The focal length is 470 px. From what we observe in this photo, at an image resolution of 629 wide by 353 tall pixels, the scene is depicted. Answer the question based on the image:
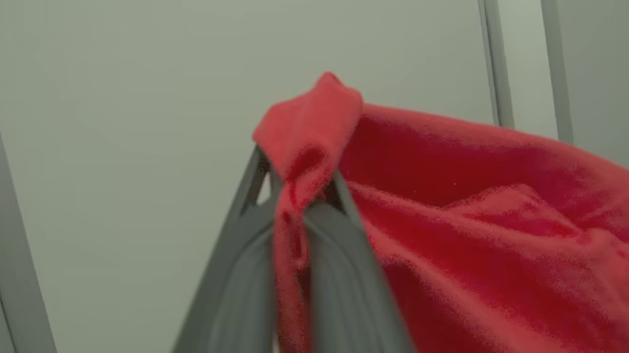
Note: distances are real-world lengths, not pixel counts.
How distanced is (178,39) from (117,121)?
0.121 m

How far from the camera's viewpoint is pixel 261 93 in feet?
2.043

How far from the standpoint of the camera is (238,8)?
583mm

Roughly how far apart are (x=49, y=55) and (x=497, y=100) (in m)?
0.818

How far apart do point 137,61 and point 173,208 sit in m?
0.177

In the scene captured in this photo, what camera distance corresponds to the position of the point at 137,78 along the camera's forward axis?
50.6 centimetres

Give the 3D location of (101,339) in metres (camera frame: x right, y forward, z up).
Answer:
(-0.228, 0.514, -0.173)

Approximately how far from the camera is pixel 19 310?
18.07 inches

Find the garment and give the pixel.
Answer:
[503, 277]

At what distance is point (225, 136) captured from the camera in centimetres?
59.4

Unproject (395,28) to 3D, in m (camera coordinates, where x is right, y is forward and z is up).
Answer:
(0.138, 0.769, 0.251)

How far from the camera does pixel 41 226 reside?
0.461 m

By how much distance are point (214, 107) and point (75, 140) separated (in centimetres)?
16.8

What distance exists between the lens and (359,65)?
0.735 m

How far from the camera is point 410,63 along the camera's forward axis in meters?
0.801
